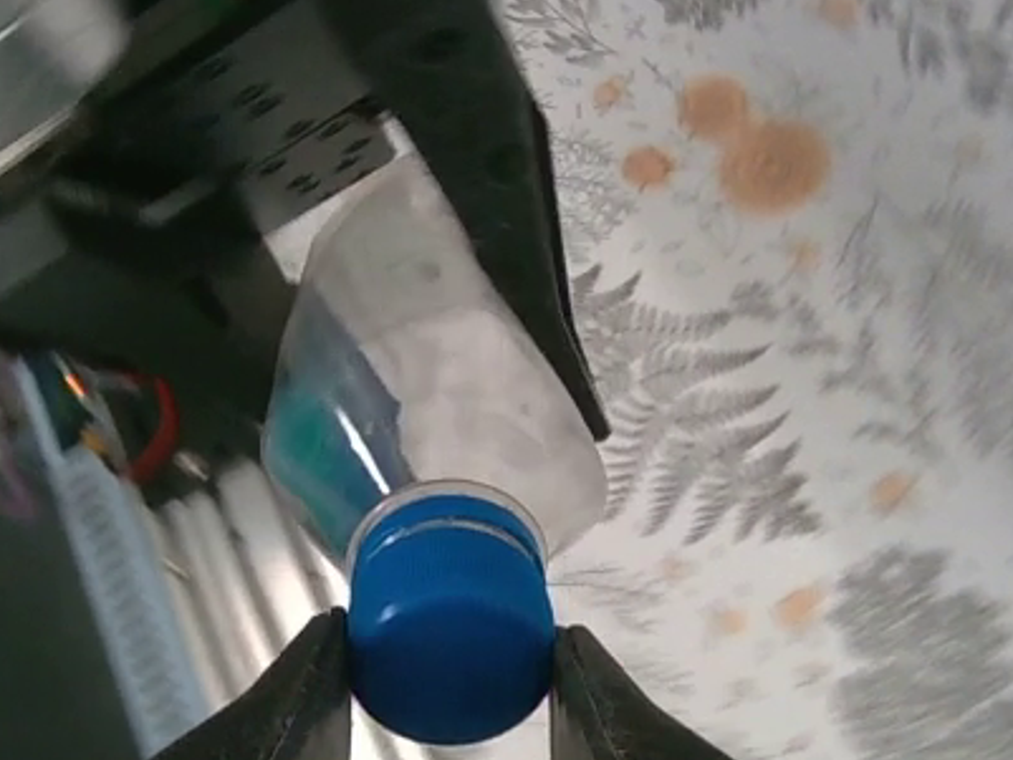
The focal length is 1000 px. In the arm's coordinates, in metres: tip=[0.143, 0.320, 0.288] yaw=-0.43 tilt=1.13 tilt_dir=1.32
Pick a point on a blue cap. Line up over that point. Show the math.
Blue cap: pixel (450, 622)
Spot straight below the gripper: (700, 704)
Gap right in the image ≈ 0.004 m
Gap up in the image ≈ 0.001 m
Image right, in the arm's axes = (cos(yaw), sin(yaw)) = (cos(-0.43), sin(-0.43)) = (0.909, -0.417)
Image up, in the arm's axes = (-sin(yaw), cos(yaw)) = (0.417, 0.909)
Move = gap right × image right + gap up × image up = 0.004 × (0.909, -0.417) + 0.001 × (0.417, 0.909) = (0.004, -0.001) m
Target = tip + move = (0.143, 0.320) + (0.004, -0.001) = (0.147, 0.319) m
Distance to move = √(0.004² + (-0.001)²) = 0.004 m
Already lined up (within 0.02 m)? 0.004 < 0.02, so yes
